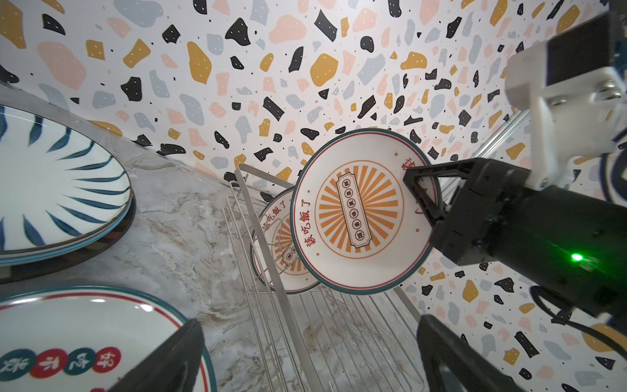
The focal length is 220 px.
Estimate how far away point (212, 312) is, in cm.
28.7
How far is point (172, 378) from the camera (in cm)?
7.3
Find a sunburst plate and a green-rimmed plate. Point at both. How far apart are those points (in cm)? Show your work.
Sunburst plate: at (359, 210), depth ≈ 26.6 cm
Green-rimmed plate: at (68, 326), depth ≈ 17.8 cm
Gap in the image plane ≈ 27.2 cm
Depth gap = 26.6 - 17.8 = 8.8 cm
Total distance = √(gap in the image plane² + depth gap²) = √(27.2² + 8.8²) = 28.6 cm
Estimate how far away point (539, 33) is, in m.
0.60
